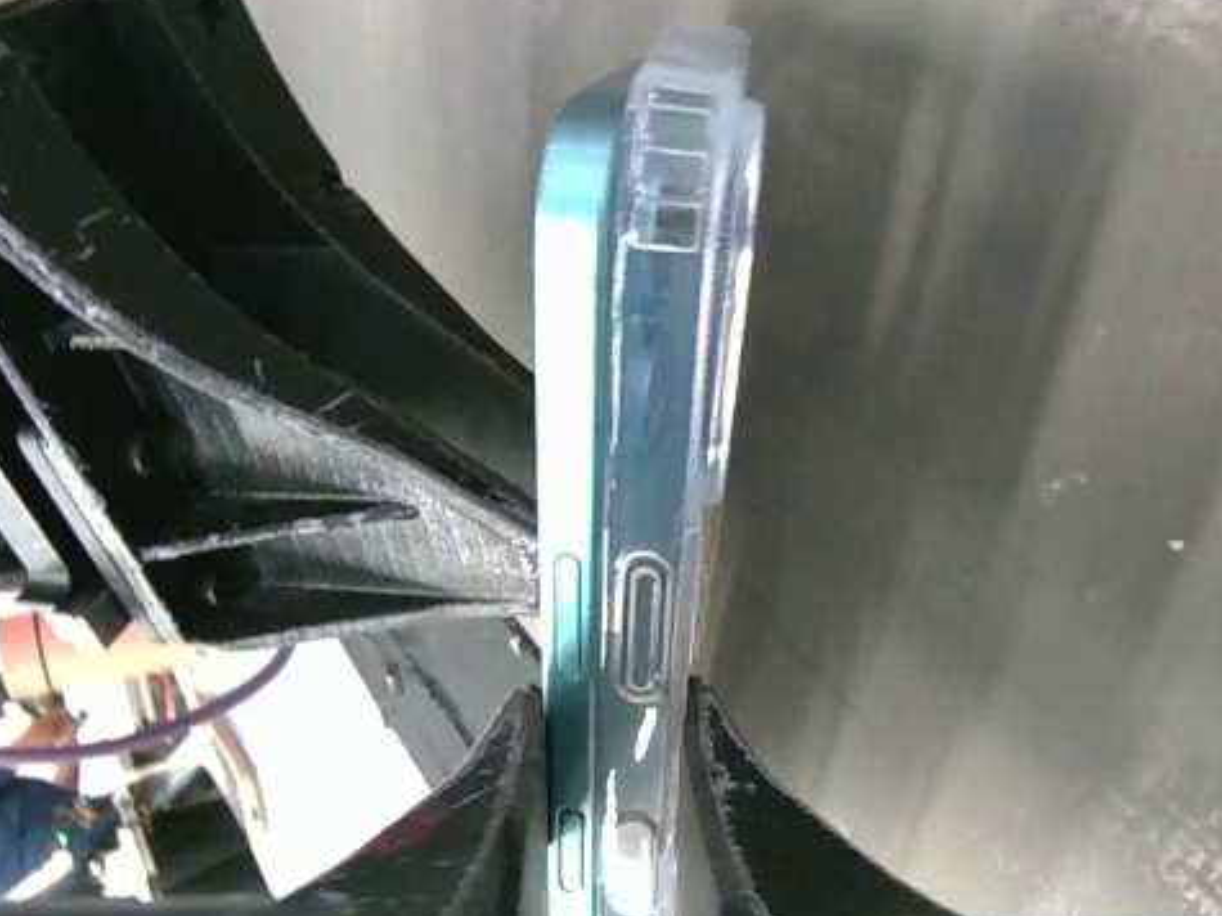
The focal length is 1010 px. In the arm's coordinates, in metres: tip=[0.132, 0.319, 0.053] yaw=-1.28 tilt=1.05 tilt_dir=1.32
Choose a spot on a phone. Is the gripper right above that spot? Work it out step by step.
Phone: at (644, 214)
Where the gripper would land: (837, 632)
Gap right in the picture ≈ 0.019 m, ignoring height (the point only appears left of the landing spot because of the viewpoint)
Gap up in the picture ≈ 0.070 m
Picture right, in the arm's axes = (cos(yaw), sin(yaw)) = (cos(-1.28), sin(-1.28)) = (0.287, -0.958)
Picture up, in the arm's axes = (-sin(yaw), cos(yaw)) = (0.958, 0.287)
Move = gap right · picture right + gap up · picture up = 0.019 · (0.287, -0.958) + 0.070 · (0.958, 0.287) = (0.073, 0.002) m
Target = tip + move = (0.132, 0.319) + (0.073, 0.002) = (0.205, 0.321) m
Length of the move = √(0.073² + 0.002²) = 0.073 m
Lined up (within 0.02 m)? 0.073 ≥ 0.02, so no
